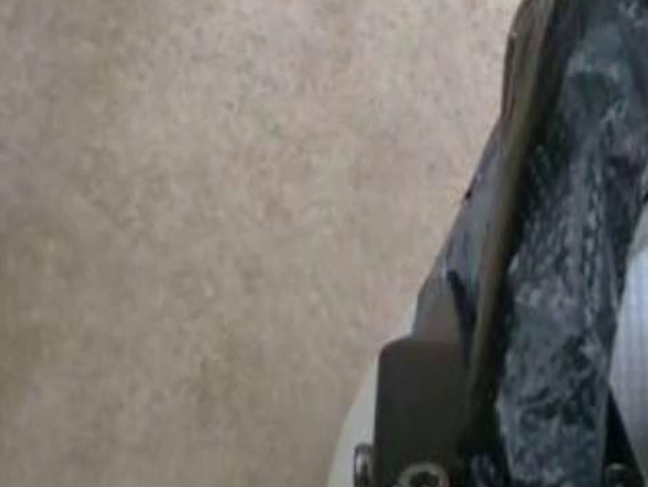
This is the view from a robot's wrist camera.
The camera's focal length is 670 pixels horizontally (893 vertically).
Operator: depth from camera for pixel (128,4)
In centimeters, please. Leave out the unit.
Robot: 49.7
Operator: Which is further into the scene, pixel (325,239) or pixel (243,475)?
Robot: pixel (325,239)
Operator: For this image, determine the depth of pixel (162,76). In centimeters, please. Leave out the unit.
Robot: 48.5
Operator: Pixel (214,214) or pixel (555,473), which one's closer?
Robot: pixel (555,473)
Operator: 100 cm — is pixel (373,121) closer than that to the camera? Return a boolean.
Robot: True
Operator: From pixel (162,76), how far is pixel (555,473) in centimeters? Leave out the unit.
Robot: 43.4
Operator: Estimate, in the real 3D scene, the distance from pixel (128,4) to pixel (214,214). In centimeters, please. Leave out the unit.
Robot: 13.0
